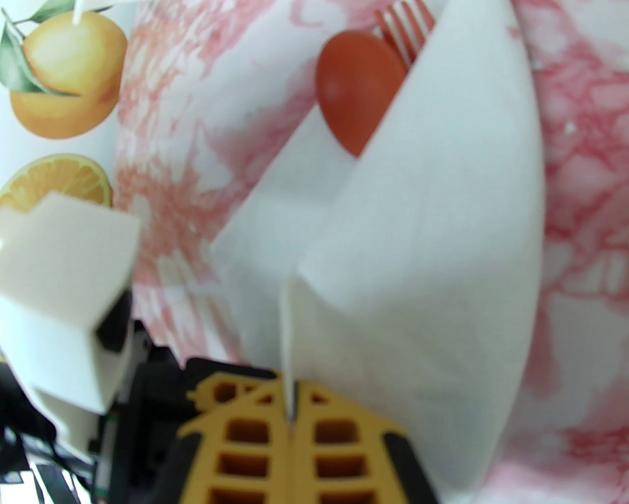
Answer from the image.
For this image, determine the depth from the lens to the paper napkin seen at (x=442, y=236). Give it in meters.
Roughly 0.083 m from the viewpoint.

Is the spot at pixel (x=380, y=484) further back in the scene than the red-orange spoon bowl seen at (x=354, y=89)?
no

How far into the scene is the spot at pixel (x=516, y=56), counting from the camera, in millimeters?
61 mm or so.

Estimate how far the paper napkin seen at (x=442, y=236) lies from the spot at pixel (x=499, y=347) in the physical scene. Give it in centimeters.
Somewhere around 3.6 cm.

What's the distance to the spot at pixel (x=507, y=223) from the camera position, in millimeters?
Approximately 70 mm.

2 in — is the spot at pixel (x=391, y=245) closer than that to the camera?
no

